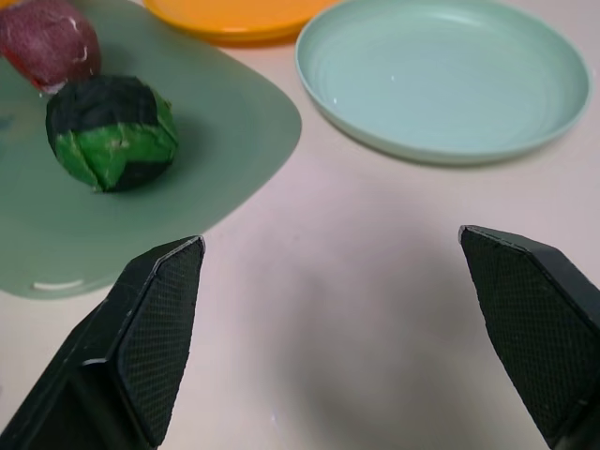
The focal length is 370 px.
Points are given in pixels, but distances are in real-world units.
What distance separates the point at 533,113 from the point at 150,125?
23.4 centimetres

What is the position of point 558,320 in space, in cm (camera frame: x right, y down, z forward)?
(4.6, 1.7, 6.5)

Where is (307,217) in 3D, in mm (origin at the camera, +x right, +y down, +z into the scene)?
(7, -4, 202)

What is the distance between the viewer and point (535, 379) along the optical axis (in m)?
0.071

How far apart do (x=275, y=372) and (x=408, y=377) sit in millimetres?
53

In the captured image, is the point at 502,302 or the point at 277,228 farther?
the point at 277,228

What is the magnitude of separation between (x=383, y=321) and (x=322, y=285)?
0.106 ft

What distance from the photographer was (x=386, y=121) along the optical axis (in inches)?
9.52

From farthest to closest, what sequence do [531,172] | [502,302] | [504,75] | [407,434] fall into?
[504,75], [531,172], [407,434], [502,302]

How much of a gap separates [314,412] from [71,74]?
0.242 metres

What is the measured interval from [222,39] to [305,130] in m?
0.123

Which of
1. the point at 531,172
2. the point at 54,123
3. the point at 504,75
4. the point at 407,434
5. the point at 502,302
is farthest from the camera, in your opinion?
the point at 504,75

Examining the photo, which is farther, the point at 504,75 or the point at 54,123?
the point at 504,75

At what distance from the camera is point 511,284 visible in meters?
0.079

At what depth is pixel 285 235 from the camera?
0.639 ft

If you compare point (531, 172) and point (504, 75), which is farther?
point (504, 75)

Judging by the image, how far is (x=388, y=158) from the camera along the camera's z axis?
0.746ft

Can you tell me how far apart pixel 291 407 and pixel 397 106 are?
20.0 centimetres

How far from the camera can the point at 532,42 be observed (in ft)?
0.913

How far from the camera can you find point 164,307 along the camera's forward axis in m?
0.072

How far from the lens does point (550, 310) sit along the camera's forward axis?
67mm

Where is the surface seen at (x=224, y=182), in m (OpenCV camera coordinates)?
(-0.041, -0.025, 0.217)

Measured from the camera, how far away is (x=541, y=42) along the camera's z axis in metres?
0.275
